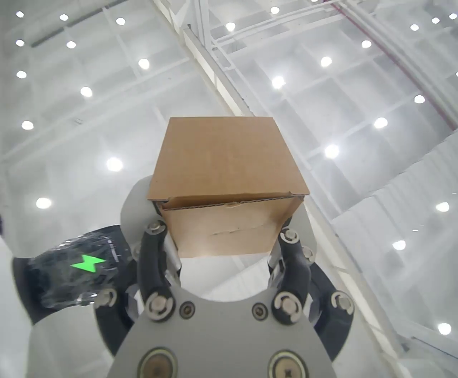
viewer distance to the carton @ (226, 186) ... 85 millimetres.
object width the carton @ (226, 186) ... 80 millimetres.
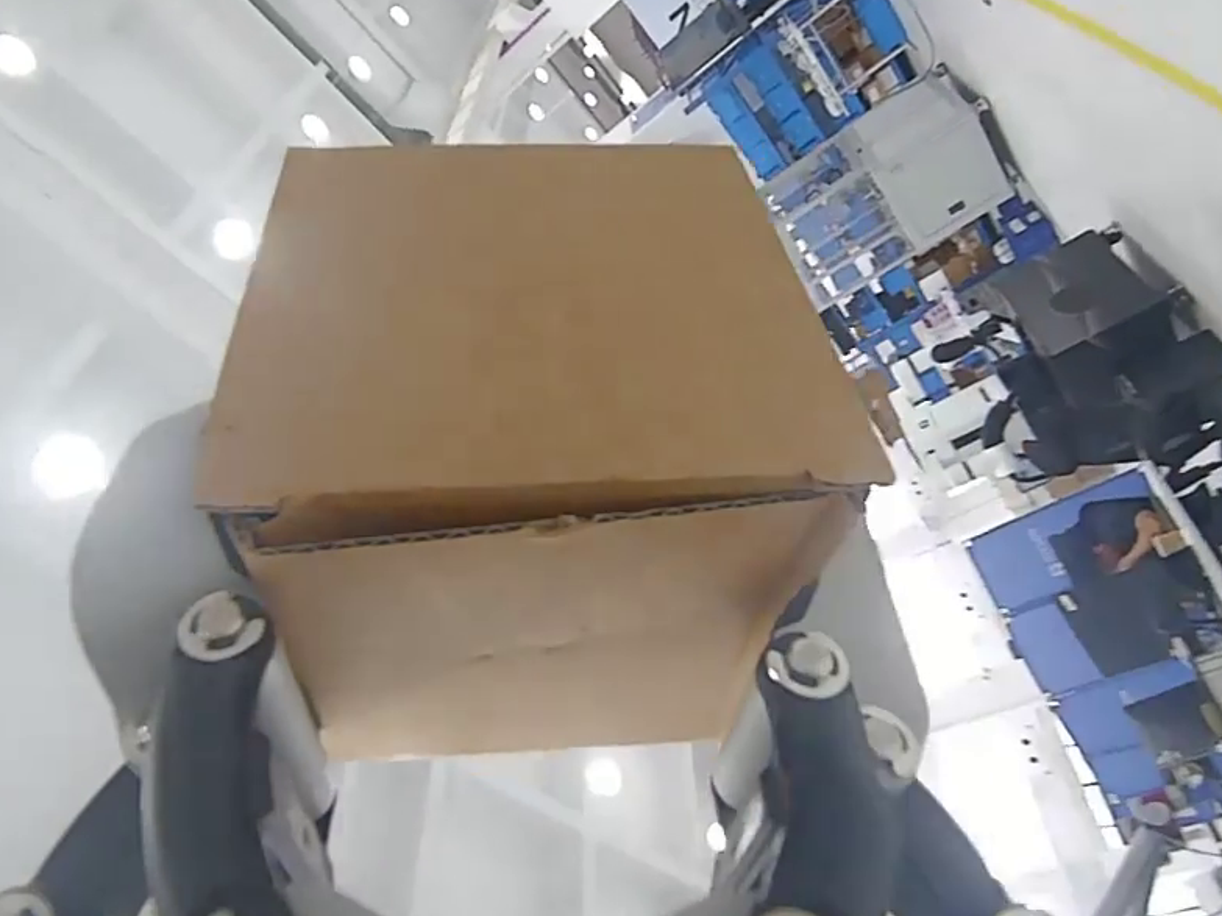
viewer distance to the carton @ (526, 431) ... 90 millimetres.
